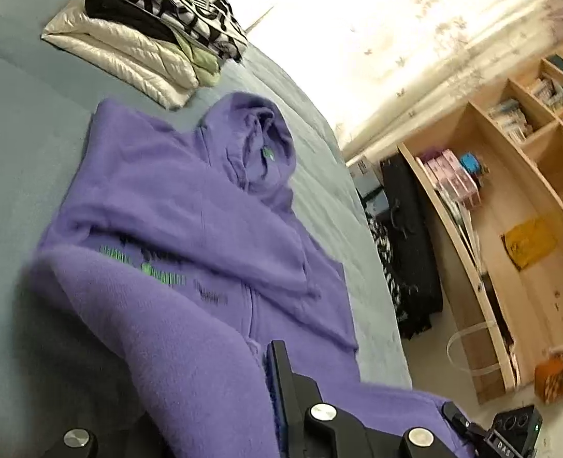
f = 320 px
Assess if the spot at pixel [154, 36] is at a larger distance from the camera than the wooden shelf seen at [499, 209]. No.
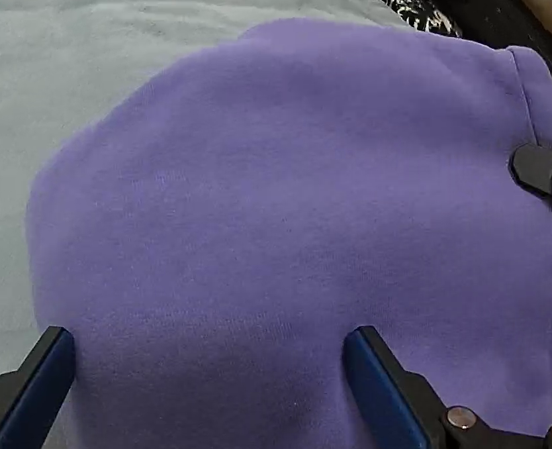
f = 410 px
Assess if the folded purple fleece sweatshirt seen at [294, 242] is at a larger distance from the camera than the spot at pixel [36, 337]. No.
